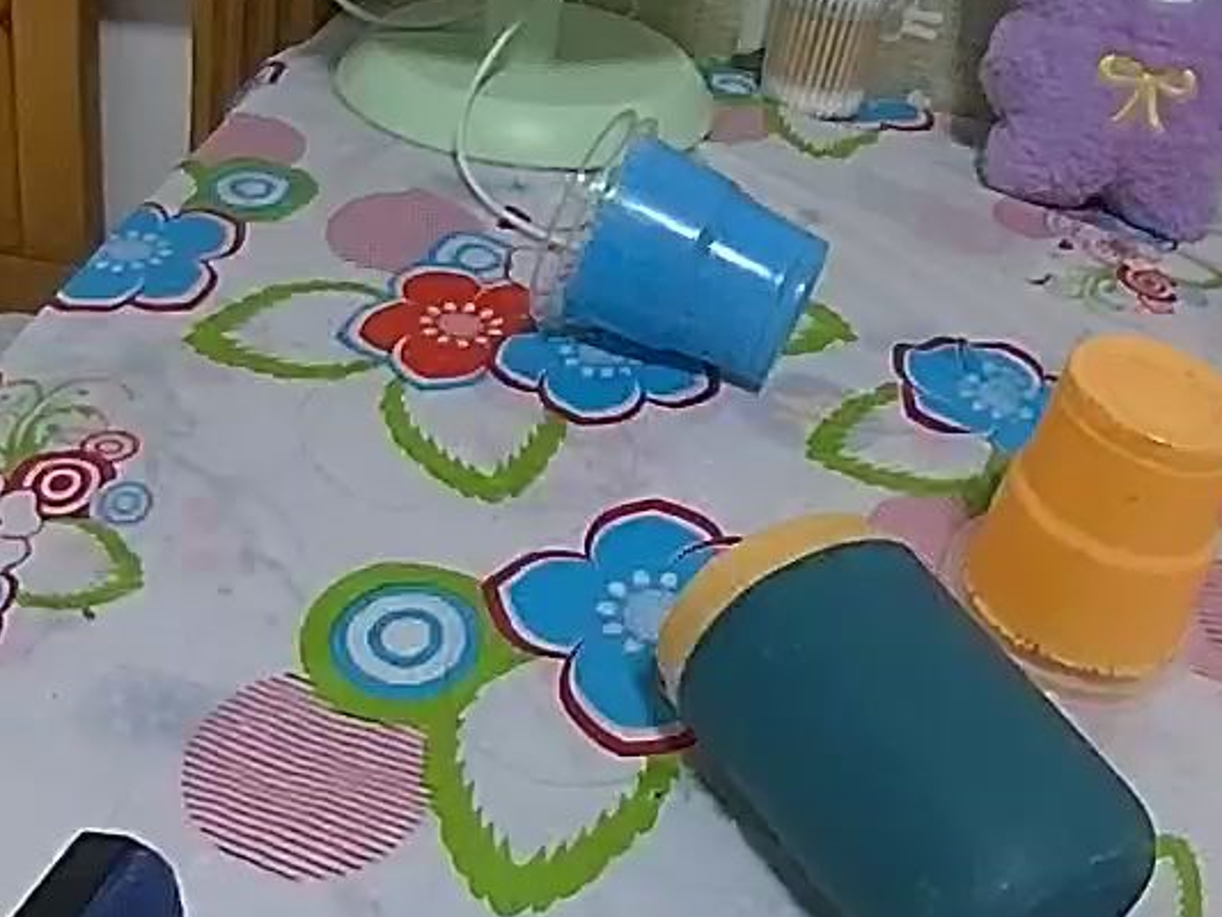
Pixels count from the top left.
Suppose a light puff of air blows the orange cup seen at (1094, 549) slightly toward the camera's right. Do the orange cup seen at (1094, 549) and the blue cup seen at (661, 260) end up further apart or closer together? further apart
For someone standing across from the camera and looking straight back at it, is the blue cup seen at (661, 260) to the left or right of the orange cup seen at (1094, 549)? right
